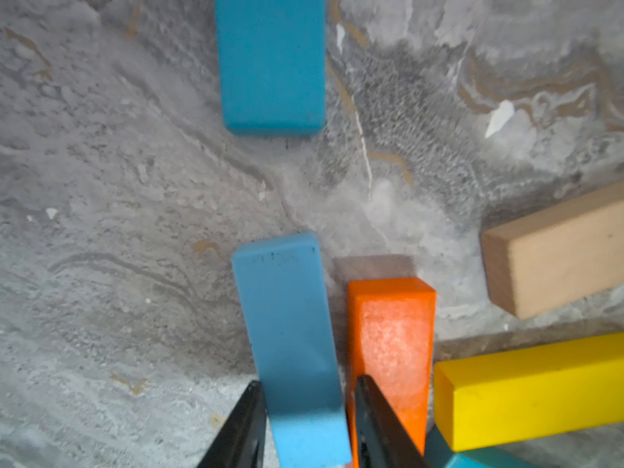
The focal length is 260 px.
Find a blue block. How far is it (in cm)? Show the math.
Location: (271, 33)
Opposite edges: (219, 67), (324, 67)
Apparent size = 324 - 219 = 105 px
True size ~ 2.8 cm
Depth = focal length * true size / apparent size = 260 * 2.8 / 105 = 6.9 cm
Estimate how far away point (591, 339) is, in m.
0.114
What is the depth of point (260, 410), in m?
0.084
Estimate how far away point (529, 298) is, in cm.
9.2
